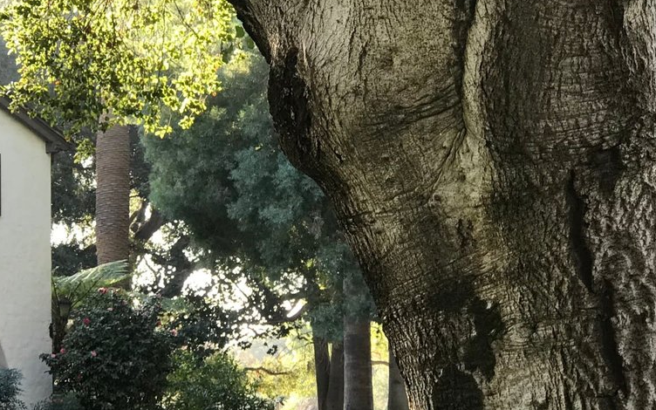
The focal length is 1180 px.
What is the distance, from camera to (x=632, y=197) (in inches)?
113

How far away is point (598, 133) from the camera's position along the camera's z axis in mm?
2865

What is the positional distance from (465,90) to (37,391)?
61.1 ft

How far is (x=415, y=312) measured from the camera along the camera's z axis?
310cm

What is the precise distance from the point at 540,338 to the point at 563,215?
305 mm

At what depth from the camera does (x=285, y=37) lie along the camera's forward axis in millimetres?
3339

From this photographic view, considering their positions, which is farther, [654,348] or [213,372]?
[213,372]

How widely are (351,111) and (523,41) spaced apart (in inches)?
18.5

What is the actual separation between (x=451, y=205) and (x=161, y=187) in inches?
911

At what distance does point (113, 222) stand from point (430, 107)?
21.6m

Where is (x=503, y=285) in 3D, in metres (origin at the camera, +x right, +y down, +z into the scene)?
(0.44, 0.20, 2.96)

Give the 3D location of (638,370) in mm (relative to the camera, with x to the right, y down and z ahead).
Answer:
(731, 391, 2834)

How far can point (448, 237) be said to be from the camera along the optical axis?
3.01m

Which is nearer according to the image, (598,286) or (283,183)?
(598,286)

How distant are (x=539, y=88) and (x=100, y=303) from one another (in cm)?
1745

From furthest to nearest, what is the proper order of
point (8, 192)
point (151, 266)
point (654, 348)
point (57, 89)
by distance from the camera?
point (151, 266) → point (8, 192) → point (57, 89) → point (654, 348)

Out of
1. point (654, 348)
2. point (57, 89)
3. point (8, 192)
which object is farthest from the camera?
point (8, 192)

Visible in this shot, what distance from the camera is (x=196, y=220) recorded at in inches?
1021

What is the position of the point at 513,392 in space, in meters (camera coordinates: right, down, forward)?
(0.46, 0.47, 2.95)

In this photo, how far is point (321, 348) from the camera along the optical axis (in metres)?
33.2

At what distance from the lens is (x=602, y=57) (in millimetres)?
2857

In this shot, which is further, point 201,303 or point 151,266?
point 151,266

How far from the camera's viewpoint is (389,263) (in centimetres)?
312
